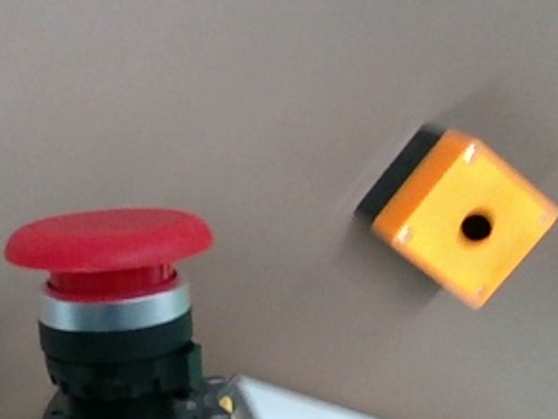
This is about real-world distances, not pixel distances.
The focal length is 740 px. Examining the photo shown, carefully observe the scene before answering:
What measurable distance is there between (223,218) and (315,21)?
132 mm

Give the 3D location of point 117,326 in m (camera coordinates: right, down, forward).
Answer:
(-0.029, 0.021, 0.131)

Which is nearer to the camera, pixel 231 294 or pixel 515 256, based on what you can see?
pixel 515 256

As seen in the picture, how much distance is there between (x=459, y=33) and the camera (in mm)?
481

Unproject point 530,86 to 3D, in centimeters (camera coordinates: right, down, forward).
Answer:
(15.9, -7.8, 50.4)

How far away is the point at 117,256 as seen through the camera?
0.13 meters

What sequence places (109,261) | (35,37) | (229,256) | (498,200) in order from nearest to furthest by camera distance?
1. (109,261)
2. (35,37)
3. (498,200)
4. (229,256)

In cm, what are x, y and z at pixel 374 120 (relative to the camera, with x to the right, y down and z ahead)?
(5.8, -5.5, 48.3)

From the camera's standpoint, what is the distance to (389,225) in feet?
1.48

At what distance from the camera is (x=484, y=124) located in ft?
1.65

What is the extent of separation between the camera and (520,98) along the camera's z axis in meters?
0.51

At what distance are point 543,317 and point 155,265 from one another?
18.75 inches

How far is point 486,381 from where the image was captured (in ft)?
1.84

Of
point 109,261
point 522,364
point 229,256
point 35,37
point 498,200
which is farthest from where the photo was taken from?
point 522,364

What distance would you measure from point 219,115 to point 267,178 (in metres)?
0.05

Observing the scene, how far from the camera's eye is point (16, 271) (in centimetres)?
44.9

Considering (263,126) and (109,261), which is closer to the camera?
(109,261)

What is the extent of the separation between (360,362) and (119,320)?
0.42 meters

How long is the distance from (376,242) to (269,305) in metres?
0.08

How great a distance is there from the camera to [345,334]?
1.707ft

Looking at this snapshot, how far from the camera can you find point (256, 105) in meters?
0.46

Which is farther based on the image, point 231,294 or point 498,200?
point 231,294

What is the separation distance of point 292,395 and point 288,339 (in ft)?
0.14
